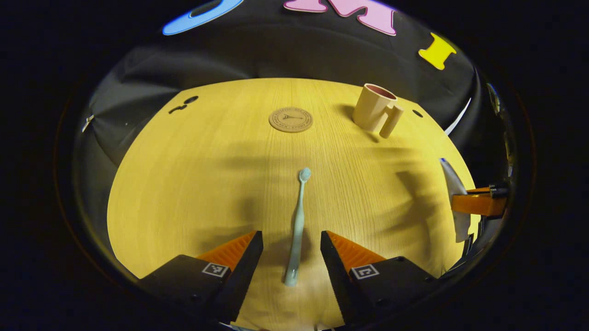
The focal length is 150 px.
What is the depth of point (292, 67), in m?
0.391
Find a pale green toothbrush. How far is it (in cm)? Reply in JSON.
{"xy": [297, 225], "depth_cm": 16.3}
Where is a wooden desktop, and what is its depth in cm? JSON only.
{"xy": [193, 183], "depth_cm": 18.6}
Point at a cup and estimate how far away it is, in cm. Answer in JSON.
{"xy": [377, 110], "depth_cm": 23.4}
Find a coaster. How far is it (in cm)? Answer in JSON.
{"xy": [291, 120], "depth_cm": 28.4}
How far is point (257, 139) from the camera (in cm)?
24.9
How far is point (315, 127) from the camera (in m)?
0.279
